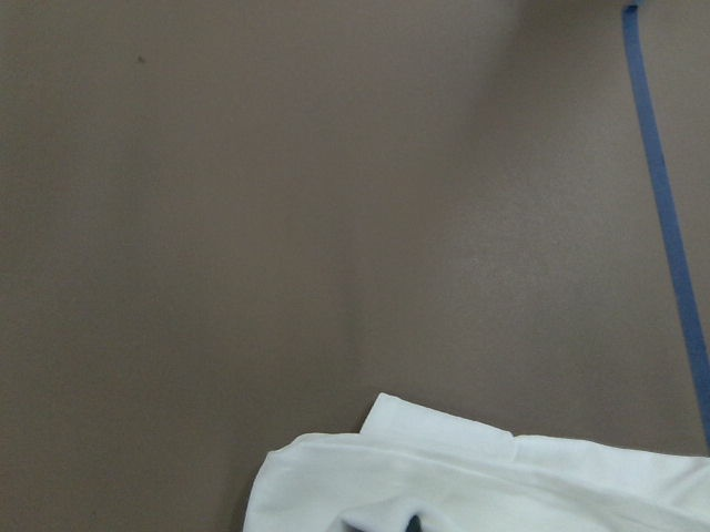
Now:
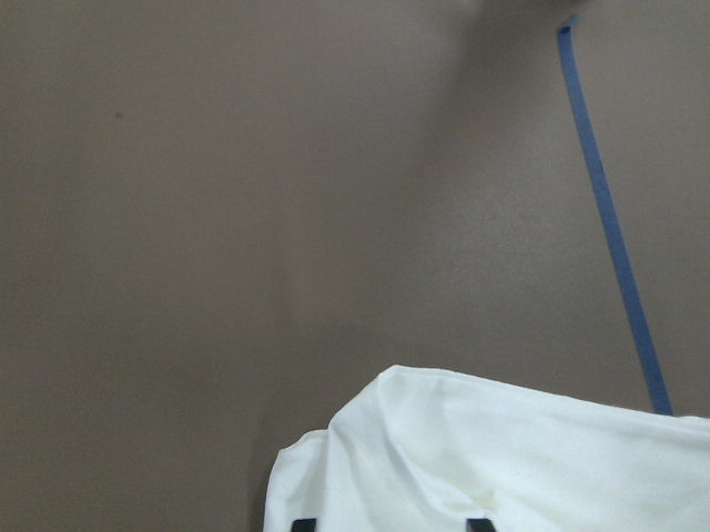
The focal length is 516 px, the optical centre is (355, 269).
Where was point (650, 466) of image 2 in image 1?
[701, 506]
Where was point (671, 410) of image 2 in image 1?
out of view
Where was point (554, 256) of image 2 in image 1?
[603, 256]
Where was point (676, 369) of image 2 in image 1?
out of view
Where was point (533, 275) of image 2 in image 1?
[577, 276]
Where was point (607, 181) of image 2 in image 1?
[669, 177]
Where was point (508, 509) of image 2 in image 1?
out of view
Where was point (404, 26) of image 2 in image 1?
out of view
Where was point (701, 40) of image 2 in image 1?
out of view
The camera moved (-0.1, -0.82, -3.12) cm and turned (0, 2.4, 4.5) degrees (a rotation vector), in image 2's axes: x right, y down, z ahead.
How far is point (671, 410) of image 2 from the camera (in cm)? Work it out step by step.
Match in image 1: out of view, so can't triangulate
Depth ~ 26.6 cm
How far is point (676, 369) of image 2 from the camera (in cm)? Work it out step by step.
Match in image 1: out of view, so can't triangulate
Depth ~ 27.3 cm
